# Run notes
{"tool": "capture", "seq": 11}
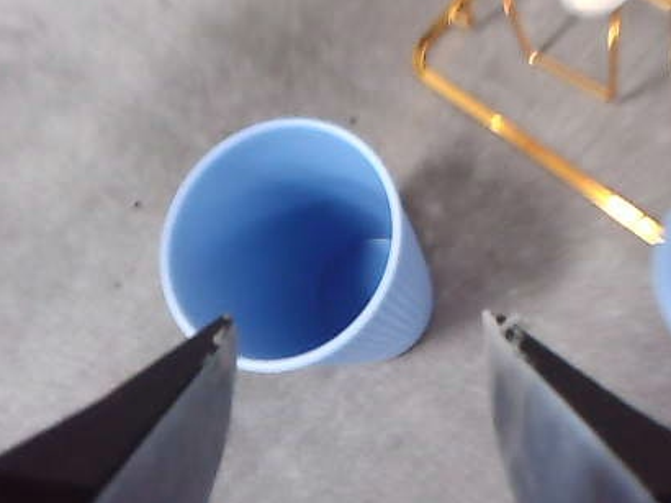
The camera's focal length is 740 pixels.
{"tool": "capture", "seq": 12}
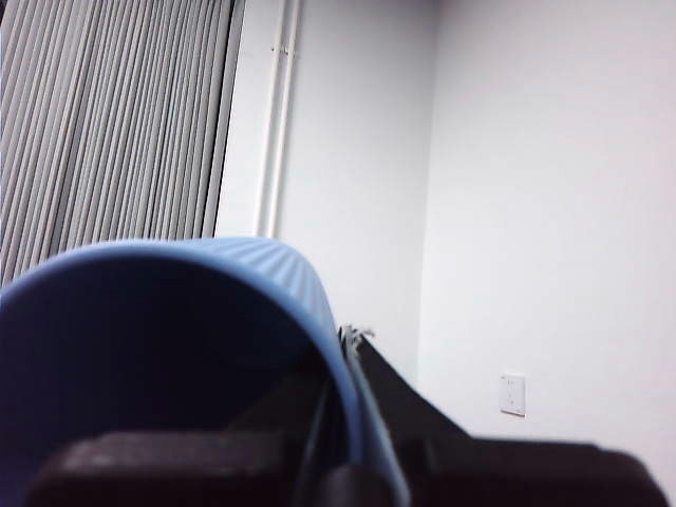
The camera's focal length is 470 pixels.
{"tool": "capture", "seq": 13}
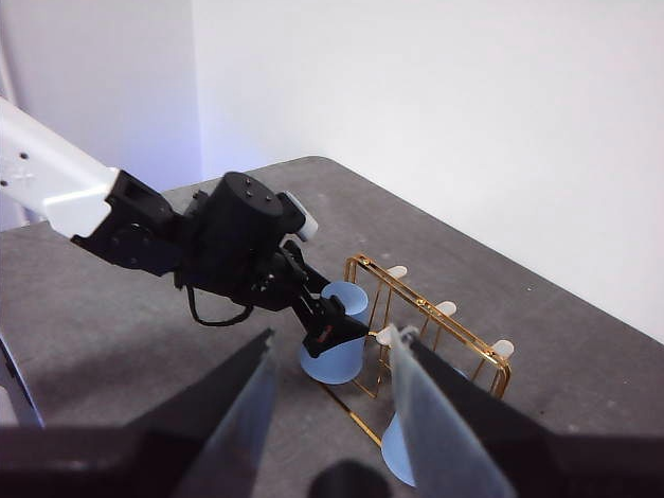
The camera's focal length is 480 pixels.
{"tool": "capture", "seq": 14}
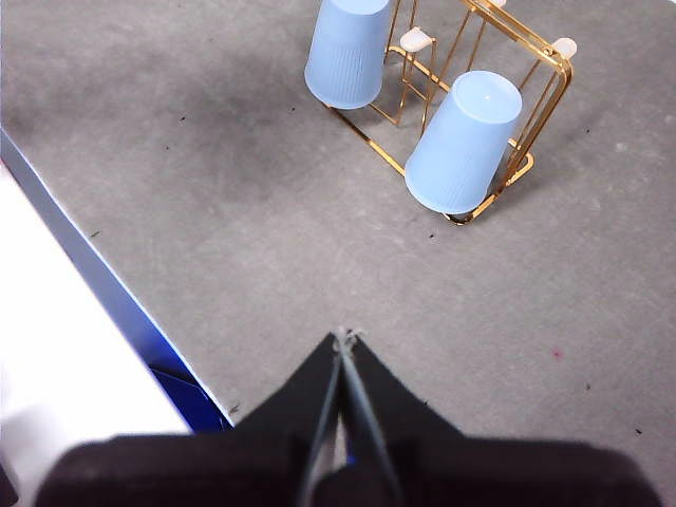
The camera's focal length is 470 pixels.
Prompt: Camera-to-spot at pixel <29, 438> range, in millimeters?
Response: 382 millimeters

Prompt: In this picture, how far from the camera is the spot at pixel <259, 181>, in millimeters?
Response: 495 millimeters

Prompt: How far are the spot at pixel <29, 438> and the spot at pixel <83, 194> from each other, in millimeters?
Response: 227 millimeters

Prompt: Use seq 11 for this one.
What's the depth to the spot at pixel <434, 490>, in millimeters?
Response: 304 millimeters

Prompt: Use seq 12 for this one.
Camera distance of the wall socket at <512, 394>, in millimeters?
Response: 1179 millimeters

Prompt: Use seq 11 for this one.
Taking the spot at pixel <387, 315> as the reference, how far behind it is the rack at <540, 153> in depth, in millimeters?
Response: 82 millimeters

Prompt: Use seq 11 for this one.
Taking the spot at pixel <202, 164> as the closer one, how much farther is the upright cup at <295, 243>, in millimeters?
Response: 59 millimeters

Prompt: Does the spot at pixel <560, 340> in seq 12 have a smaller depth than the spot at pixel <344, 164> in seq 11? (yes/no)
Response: No

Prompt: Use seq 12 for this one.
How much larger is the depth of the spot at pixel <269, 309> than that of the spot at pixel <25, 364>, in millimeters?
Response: 88 millimeters

